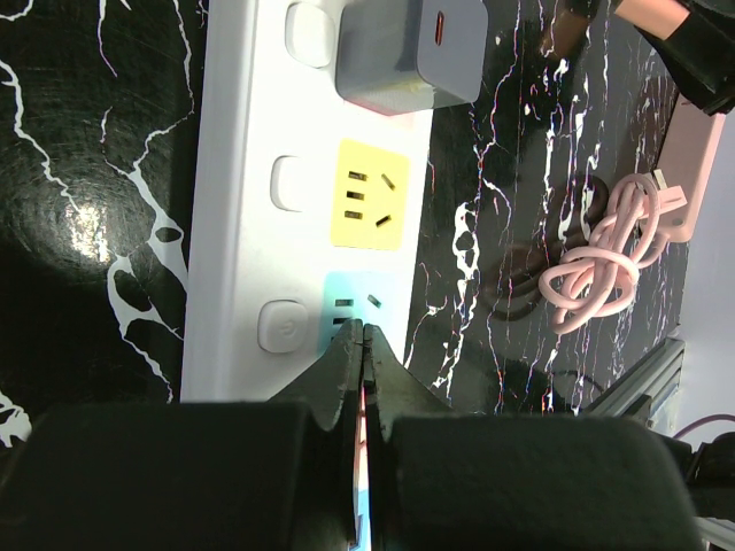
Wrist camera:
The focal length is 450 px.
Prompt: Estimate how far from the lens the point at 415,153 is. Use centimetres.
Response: 16.2 centimetres

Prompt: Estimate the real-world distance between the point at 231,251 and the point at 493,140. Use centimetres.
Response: 18.3 centimetres

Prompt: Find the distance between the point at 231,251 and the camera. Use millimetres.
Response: 121 millimetres

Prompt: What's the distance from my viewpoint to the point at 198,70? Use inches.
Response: 5.3 inches

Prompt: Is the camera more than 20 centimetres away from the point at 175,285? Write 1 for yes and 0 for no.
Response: 0

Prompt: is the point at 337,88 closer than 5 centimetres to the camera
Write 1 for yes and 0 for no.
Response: 0

